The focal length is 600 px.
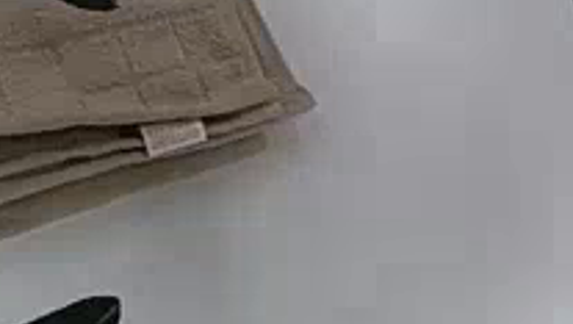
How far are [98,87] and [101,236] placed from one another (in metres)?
0.071

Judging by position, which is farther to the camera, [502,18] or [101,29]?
[502,18]

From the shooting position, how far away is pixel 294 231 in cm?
30.3

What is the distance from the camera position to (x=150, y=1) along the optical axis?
1.061ft

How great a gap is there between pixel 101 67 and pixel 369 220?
15.4 centimetres

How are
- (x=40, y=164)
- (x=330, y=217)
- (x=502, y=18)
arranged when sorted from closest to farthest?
1. (x=40, y=164)
2. (x=330, y=217)
3. (x=502, y=18)

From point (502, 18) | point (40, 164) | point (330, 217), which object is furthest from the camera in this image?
point (502, 18)

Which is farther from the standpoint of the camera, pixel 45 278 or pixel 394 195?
pixel 394 195

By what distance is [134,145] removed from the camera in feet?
0.917

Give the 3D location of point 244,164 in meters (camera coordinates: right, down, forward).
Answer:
(-0.020, 0.001, 0.313)

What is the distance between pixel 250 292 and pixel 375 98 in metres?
0.132

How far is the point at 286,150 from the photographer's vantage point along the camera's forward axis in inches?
12.63

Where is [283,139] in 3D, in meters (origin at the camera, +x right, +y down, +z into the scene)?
(-0.001, -0.012, 0.323)

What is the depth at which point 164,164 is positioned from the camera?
29.9cm

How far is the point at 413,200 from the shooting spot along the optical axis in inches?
12.63

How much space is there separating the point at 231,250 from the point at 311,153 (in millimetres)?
68

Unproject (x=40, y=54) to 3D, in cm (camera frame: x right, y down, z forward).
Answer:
(-11.8, -5.2, 30.3)

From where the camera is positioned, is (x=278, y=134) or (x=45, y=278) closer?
(x=45, y=278)

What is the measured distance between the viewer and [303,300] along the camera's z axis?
289 millimetres

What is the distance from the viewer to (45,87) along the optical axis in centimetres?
29.3

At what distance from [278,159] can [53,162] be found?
0.107 m

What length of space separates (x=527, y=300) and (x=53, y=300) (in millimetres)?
230

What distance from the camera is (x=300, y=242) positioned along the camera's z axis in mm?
301
